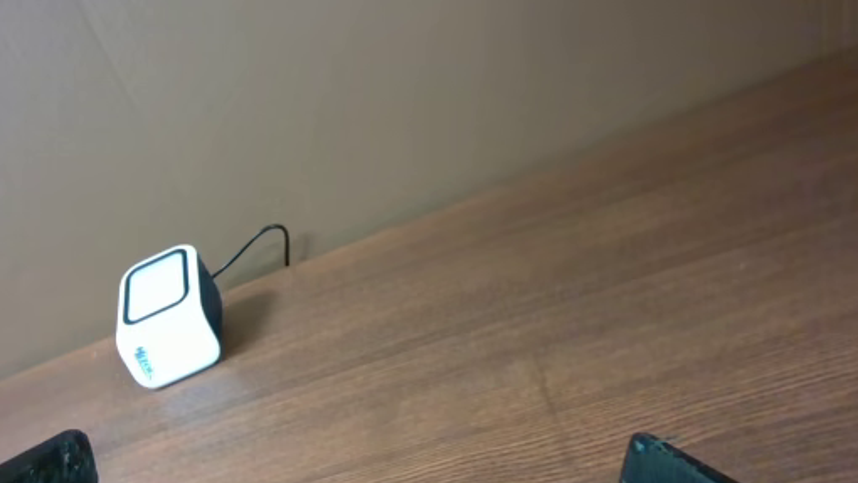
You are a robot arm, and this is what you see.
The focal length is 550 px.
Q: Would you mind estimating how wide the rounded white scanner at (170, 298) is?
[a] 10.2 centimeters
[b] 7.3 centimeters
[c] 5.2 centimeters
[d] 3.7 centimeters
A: a
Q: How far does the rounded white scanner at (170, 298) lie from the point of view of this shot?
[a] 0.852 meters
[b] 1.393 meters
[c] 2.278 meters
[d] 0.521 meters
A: d
